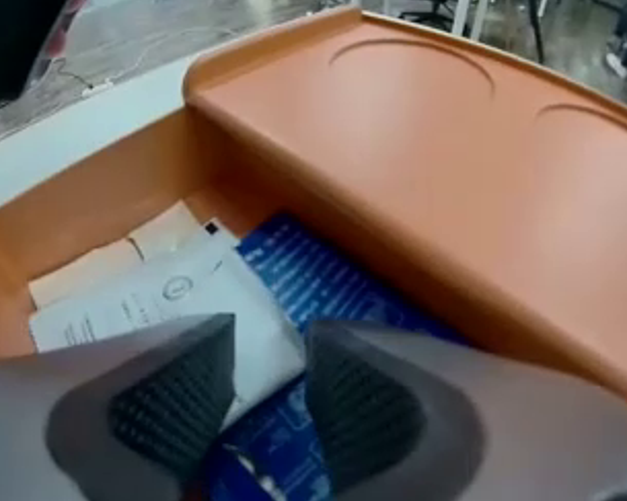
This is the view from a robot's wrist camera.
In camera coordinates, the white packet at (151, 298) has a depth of 12.6 centimetres.
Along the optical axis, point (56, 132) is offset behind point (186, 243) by 6.4 centimetres.
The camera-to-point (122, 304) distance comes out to 12.3 centimetres.
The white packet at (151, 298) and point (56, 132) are 21.5 centimetres apart.
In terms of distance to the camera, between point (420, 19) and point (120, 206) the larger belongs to point (420, 19).
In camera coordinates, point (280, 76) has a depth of 12.5 centimetres.
